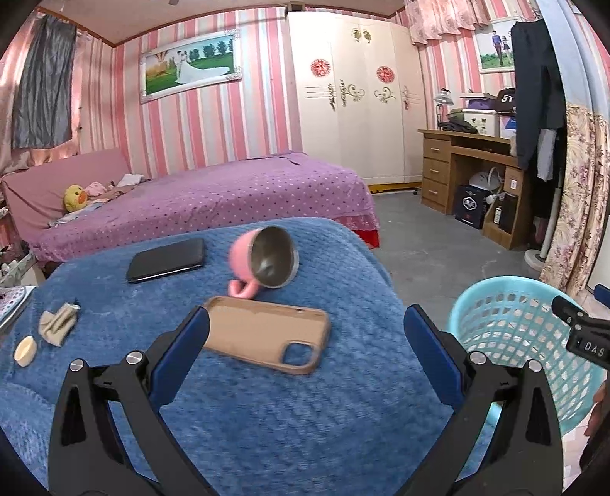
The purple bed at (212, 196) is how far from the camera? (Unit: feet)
3.2 feet.

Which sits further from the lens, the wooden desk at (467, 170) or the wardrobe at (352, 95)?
The wardrobe.

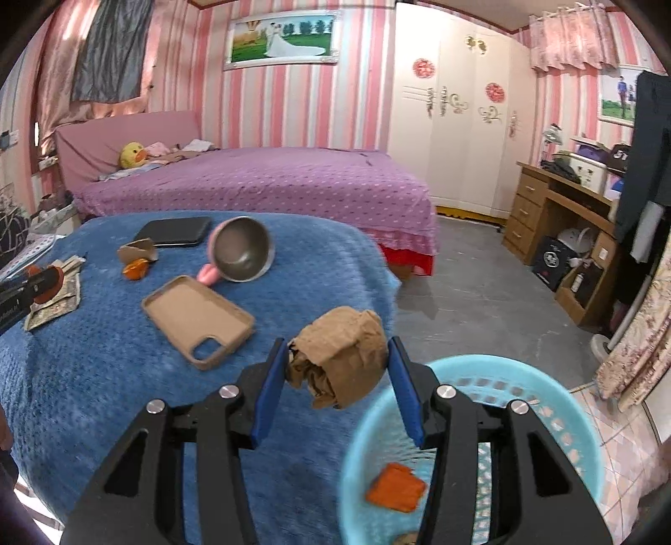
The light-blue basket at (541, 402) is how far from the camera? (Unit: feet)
0.6 feet.

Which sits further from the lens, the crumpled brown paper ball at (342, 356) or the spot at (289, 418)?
The spot at (289, 418).

